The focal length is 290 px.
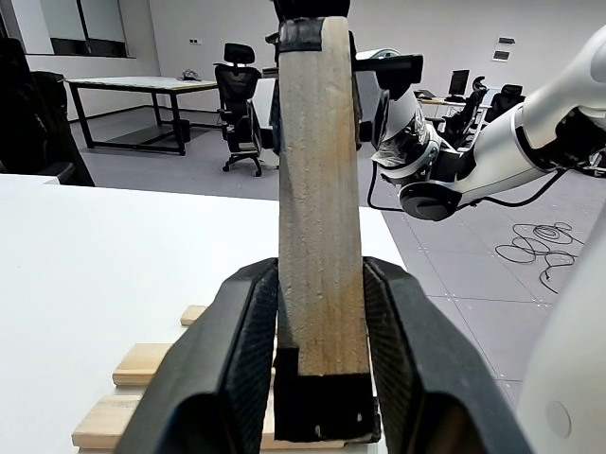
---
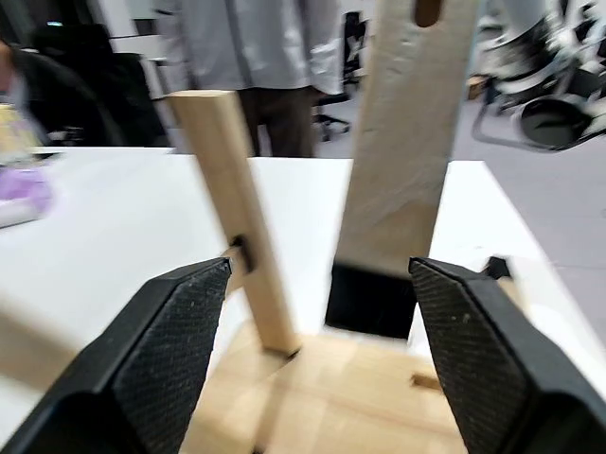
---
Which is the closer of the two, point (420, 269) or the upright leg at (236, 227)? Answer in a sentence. Of point (420, 269) and the upright leg at (236, 227), nearest the camera position is point (420, 269).
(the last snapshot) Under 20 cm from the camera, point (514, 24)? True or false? False
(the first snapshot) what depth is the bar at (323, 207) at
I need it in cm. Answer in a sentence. The z-distance from the camera to the bar at (323, 207) is 9.5 cm.
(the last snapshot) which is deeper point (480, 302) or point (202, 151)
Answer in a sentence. When point (480, 302) and point (202, 151) are compared by camera distance, the farther is point (202, 151).
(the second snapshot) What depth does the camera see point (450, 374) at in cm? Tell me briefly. Point (450, 374) sits 7.2 cm from the camera.
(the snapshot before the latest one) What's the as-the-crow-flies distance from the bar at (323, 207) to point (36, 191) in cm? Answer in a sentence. A string stretched from the bar at (323, 207) to point (36, 191) would measure 77.7 cm.
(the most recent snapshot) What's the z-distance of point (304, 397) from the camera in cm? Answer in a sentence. Relative to the camera, point (304, 397) sits at a depth of 23.7 cm.
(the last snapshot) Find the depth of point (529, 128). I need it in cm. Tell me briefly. The range from the camera to point (529, 128) is 30.7 cm.
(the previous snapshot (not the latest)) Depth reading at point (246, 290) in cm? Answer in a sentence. The distance between the camera and point (246, 290) comes out to 7.5 cm.
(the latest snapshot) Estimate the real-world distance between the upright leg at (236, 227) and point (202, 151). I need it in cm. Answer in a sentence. A straight line from the upright leg at (236, 227) to point (202, 151) would be 5.1 cm long.
